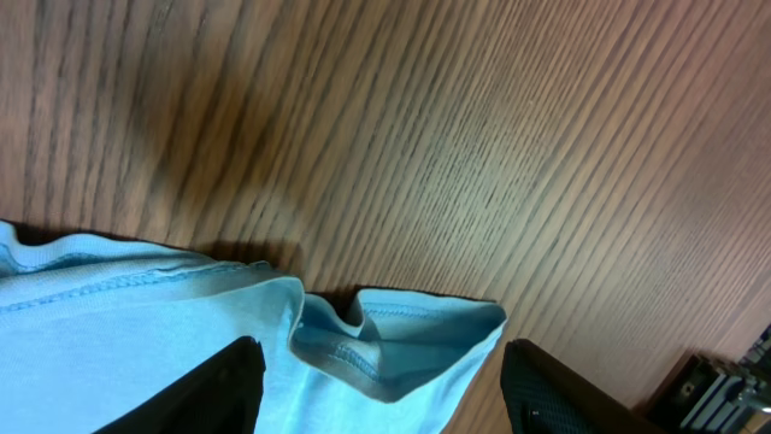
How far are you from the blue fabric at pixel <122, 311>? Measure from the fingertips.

11.7 cm

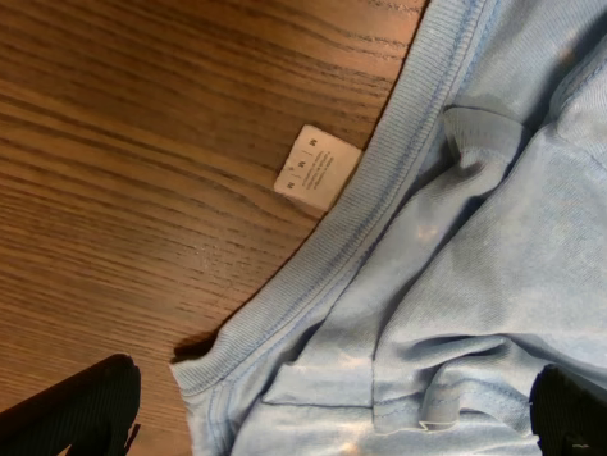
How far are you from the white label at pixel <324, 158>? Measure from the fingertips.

7.8 cm

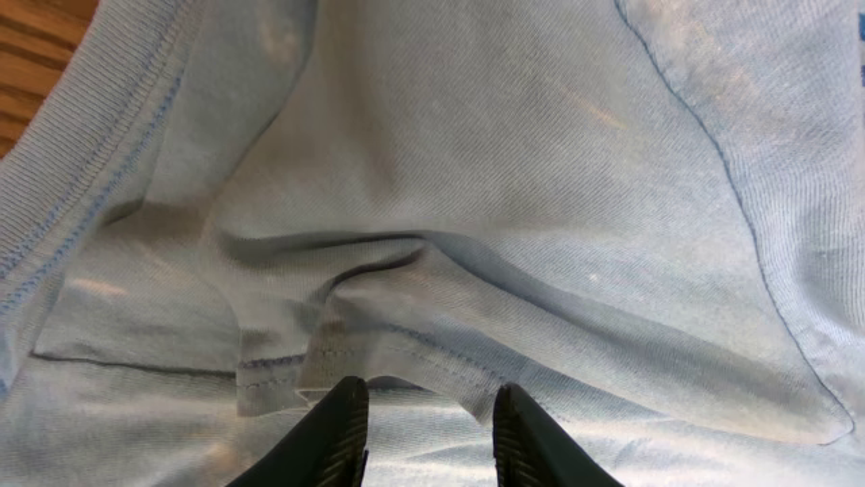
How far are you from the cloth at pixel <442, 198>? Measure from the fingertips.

4.6 cm

